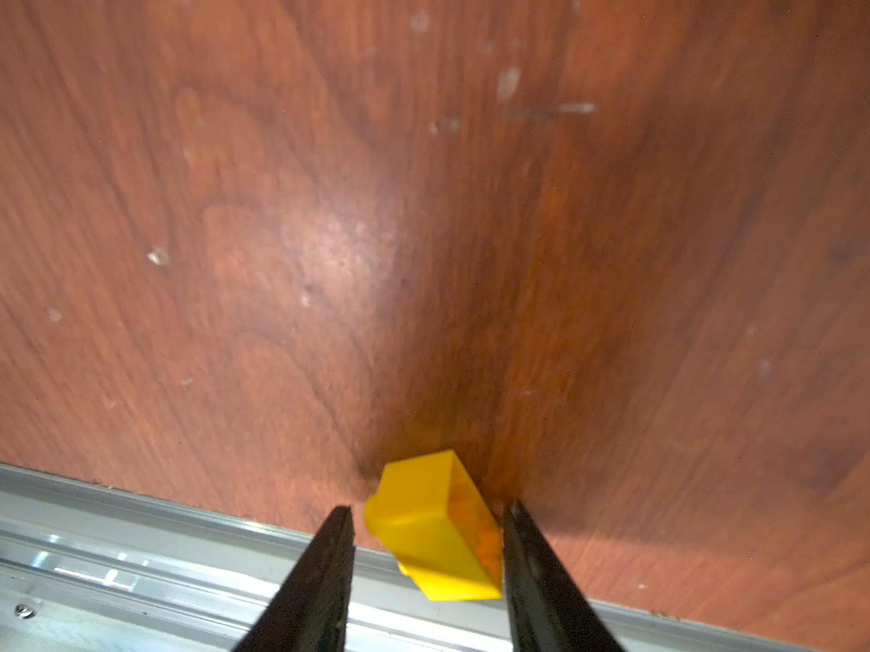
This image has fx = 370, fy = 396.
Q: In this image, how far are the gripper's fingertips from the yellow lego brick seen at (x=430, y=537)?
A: 0.018 metres
